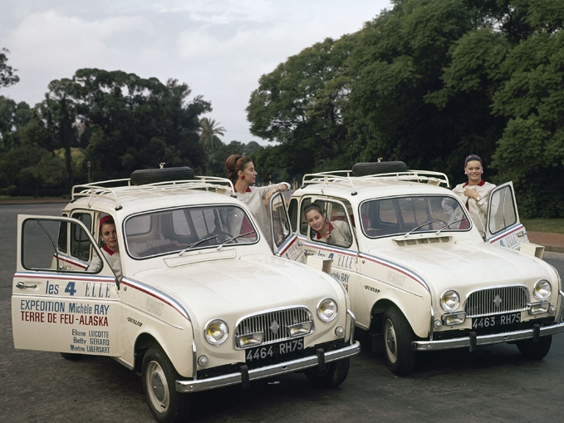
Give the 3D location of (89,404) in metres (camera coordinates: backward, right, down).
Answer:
(-5.89, -1.69, 1.69)

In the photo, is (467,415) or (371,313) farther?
(371,313)

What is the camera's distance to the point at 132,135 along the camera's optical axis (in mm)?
74177

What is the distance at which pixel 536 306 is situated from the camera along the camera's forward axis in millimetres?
6420

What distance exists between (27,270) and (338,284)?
117 inches

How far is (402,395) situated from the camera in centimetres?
583

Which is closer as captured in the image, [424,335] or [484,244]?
[424,335]

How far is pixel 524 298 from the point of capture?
639 cm

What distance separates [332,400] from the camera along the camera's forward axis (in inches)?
226

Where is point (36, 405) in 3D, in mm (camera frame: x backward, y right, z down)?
(-5902, -2154, 1696)

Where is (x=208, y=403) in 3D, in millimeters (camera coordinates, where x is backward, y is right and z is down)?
(-5828, -642, 1667)

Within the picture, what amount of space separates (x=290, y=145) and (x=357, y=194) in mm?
48104

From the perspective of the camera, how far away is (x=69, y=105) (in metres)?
73.9

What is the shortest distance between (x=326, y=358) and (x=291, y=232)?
2.90 meters

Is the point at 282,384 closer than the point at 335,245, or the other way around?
the point at 282,384

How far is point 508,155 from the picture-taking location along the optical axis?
25.9m

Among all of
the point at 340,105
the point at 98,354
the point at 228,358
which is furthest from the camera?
the point at 340,105

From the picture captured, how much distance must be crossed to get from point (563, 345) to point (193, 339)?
459 cm

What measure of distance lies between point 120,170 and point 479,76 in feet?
173

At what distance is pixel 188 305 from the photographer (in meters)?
5.11

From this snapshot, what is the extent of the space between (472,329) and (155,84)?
249ft

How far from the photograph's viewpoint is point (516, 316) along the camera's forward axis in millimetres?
6356

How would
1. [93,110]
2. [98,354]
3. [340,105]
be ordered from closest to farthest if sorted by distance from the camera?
[98,354], [340,105], [93,110]
